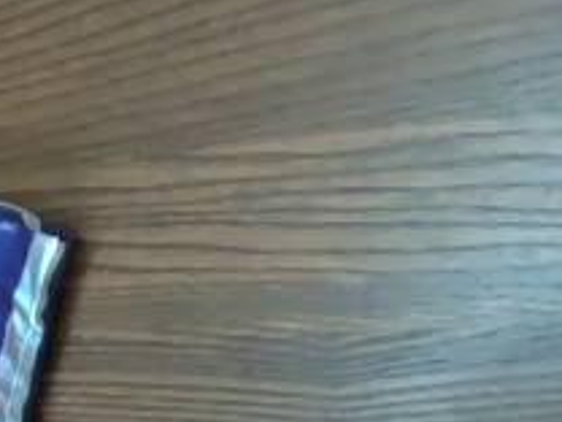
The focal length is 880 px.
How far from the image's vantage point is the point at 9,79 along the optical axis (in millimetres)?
381

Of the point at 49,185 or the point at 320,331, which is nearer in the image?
the point at 320,331

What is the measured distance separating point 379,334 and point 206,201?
0.278ft

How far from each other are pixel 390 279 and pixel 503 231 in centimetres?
4.3

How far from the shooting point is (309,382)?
31.9cm

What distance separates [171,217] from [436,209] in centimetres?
10.4

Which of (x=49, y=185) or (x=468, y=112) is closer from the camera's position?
(x=468, y=112)

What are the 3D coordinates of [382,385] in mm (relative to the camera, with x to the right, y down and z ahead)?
(36, 62, 310)

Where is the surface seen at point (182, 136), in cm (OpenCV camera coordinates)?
(-3.9, -2.9, 34.8)

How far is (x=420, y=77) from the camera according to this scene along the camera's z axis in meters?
0.319

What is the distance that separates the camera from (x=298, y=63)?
1.099ft

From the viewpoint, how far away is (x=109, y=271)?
0.353 metres

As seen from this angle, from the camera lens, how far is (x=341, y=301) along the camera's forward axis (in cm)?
31.9

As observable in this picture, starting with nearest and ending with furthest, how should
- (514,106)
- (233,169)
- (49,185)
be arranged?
(514,106) → (233,169) → (49,185)

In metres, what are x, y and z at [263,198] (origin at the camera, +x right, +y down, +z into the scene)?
(-0.007, -0.004, 0.334)

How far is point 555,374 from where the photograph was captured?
0.954 ft

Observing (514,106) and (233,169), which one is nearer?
(514,106)

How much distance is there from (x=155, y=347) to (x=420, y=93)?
140mm

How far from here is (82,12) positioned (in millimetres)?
371

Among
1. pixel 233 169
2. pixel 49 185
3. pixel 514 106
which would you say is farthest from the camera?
pixel 49 185

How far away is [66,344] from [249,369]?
81 mm

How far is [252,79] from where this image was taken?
341 millimetres

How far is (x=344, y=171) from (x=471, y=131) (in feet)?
0.156
